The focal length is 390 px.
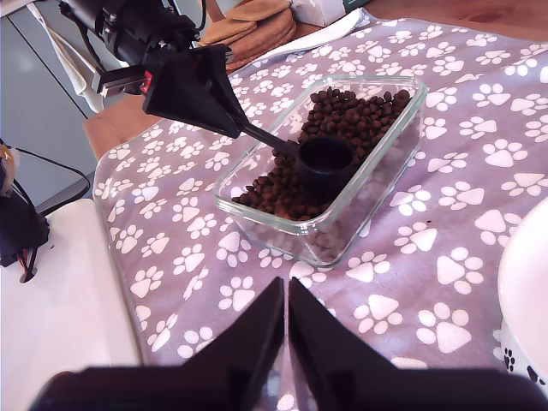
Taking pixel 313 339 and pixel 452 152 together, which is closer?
pixel 313 339

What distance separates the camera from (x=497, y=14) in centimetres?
49.5

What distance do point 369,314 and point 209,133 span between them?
0.355 metres

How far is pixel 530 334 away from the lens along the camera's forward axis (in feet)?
0.570

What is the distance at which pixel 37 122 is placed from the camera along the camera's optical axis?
5.942 feet

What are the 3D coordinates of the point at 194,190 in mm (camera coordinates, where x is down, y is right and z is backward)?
(-20, -97, -443)

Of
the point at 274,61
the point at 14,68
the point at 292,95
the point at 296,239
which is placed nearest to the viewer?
the point at 296,239

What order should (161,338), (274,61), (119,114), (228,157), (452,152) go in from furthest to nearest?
1. (119,114)
2. (274,61)
3. (228,157)
4. (452,152)
5. (161,338)

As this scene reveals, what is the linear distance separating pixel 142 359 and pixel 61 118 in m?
1.888

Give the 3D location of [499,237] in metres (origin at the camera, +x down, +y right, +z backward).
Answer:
(0.021, 0.153, -0.271)

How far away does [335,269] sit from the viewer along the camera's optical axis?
0.299 meters

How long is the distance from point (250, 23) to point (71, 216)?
42.8cm

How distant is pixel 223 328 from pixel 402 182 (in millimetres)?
194

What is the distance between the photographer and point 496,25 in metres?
0.477

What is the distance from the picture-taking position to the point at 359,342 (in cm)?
8.8

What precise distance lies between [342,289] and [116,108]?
2.032 ft

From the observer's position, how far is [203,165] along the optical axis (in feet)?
1.557

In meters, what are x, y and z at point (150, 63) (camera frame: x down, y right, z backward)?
(-0.116, -0.105, -0.315)

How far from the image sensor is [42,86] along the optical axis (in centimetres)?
175.5

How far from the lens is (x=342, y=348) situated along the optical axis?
8.5cm

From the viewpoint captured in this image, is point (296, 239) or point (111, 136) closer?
point (296, 239)

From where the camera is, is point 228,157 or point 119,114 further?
point 119,114

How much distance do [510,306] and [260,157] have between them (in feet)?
0.760
